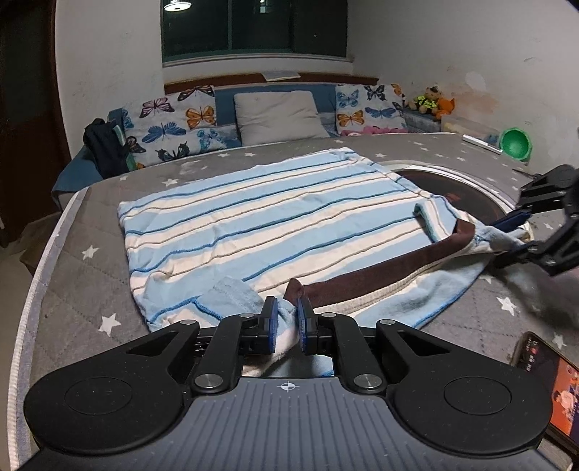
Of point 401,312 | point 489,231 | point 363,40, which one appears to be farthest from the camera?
point 363,40

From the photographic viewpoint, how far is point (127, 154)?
3.782ft

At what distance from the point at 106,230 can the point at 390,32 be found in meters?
2.939

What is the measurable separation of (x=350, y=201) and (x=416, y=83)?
96.32 inches

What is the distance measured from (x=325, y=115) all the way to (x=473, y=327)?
209.0cm

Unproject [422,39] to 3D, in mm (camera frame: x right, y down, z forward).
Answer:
(1212, -1793, 1729)

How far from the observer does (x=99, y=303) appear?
20.3cm

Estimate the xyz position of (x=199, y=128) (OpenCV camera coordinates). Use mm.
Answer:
(-558, -691, 1546)

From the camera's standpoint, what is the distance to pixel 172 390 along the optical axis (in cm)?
5.3

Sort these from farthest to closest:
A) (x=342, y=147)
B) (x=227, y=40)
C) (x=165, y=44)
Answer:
(x=227, y=40) → (x=165, y=44) → (x=342, y=147)

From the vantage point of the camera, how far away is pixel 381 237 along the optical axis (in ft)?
0.914

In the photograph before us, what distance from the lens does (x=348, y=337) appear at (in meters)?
0.086

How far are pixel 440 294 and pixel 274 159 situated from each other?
386 millimetres

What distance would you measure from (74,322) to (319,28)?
130.05 inches

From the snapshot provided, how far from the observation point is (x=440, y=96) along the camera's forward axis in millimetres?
1826

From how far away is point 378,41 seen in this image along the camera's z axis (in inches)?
85.50

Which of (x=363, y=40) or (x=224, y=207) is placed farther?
(x=363, y=40)

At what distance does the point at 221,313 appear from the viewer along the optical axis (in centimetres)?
15.7

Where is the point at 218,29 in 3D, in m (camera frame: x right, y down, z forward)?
(-0.670, -2.017, 1.977)

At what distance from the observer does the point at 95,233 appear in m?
0.295

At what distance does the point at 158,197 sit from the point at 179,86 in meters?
1.851

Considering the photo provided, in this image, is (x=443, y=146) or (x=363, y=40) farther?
(x=363, y=40)

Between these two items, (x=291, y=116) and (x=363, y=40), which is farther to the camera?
(x=363, y=40)
